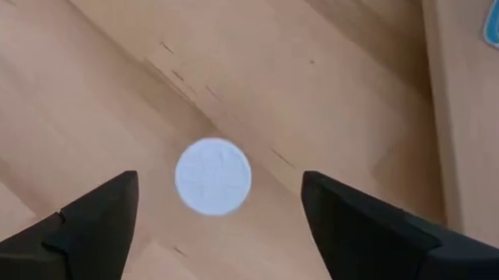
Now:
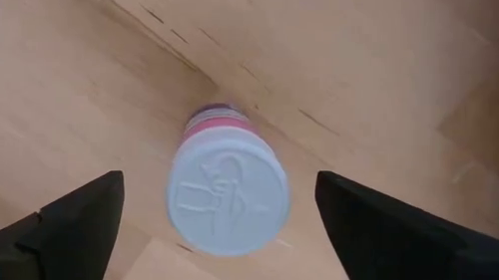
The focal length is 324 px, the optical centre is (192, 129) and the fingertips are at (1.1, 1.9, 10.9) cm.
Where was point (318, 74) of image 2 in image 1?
[285, 125]
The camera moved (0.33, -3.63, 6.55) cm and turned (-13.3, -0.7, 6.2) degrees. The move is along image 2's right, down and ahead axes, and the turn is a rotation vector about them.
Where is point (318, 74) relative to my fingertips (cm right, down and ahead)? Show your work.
Same point in image 1: (285, 125)
Lens distortion: small
Corrected for the turn = (285, 125) rotated by (13.3, 0.7, -6.2) degrees = (287, 37)
Disparity in y = 37 - 74 = -37 px
Pixels from centre = 37 - 129 = -92 px
Depth = (focal length × move down - pixels from centre × move ahead) / disparity = (324 × (-3.63) - (-92) × 6.55) / (-37) = (-1176.12 - (-602.6)) / (-37) = -573.52 / (-37) = 15.5 cm
Right of the camera = (x - centre x) × depth / focal length = (318 - 192) × 15.5 / 324 = 6.0 cm
Down from the camera = (y - centre y) × depth / focal length = (74 - 129) × 15.5 / 324 = -2.6 cm
From the fingertips = (right, down, depth) - fingertips = (6.0, -2.6, 15.5) - (1.1, 1.9, 10.9) = (4.9, -4.5, 4.6) cm
Between the fingers? no
